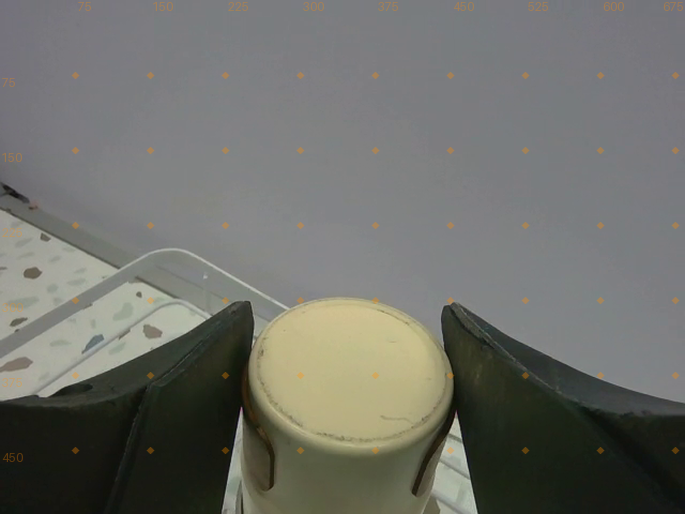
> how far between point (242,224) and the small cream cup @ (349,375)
Around 0.253 m, point to point.
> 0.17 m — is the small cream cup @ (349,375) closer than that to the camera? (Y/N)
Y.
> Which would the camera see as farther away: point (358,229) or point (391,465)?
Probably point (358,229).
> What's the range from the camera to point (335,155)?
0.266 m.
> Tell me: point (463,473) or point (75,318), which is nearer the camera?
It looks like point (463,473) is nearer.
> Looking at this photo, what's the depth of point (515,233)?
Maybe 0.235 m.
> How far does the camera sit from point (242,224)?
Approximately 0.348 m.
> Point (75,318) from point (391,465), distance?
Roughly 0.354 m in a straight line.
